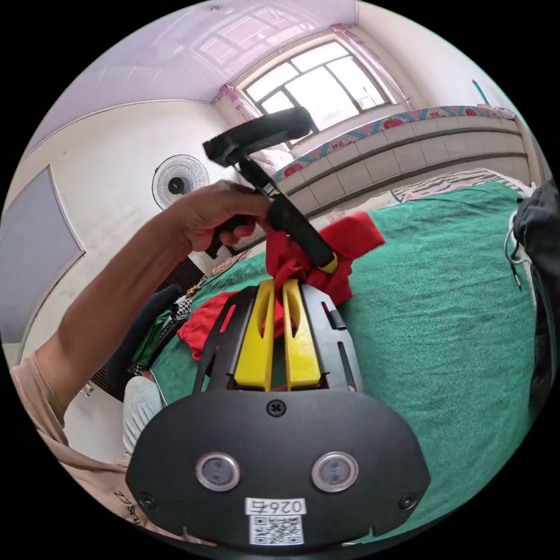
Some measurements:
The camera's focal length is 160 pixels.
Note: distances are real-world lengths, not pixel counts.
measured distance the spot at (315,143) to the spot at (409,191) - 125.2 inches
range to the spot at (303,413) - 1.7 inches
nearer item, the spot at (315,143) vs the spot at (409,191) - The spot at (409,191)
